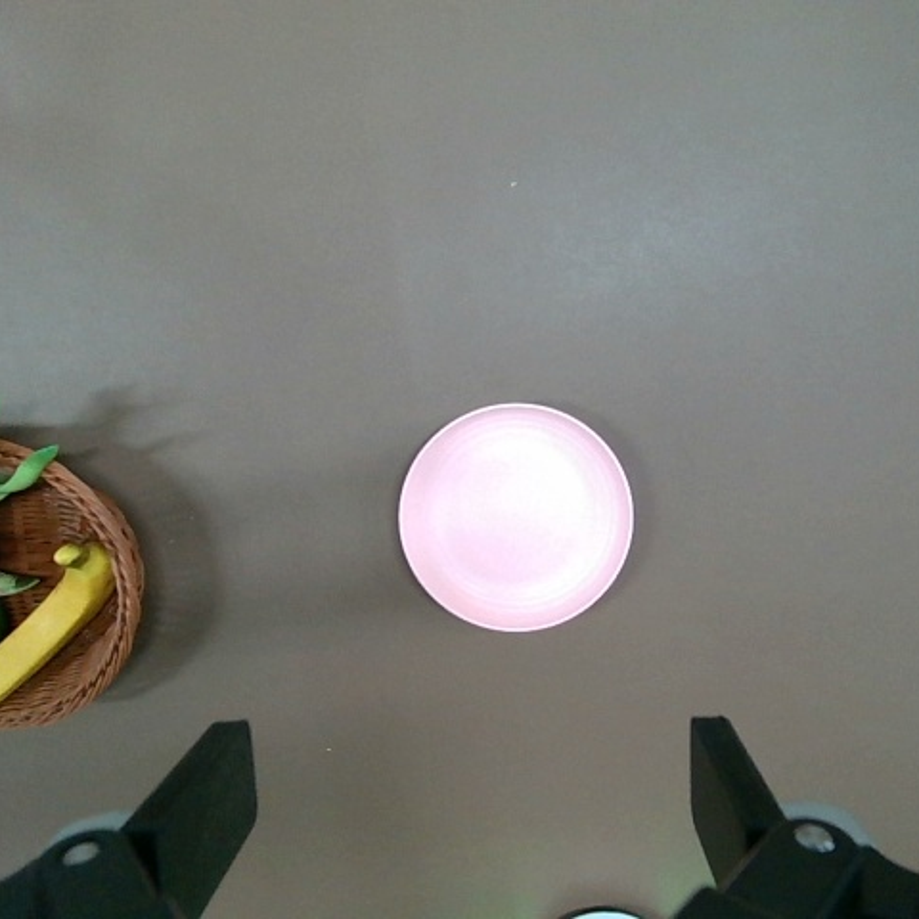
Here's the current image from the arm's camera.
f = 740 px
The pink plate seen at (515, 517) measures 7.8 in across.
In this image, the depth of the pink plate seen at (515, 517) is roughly 25.2 in.
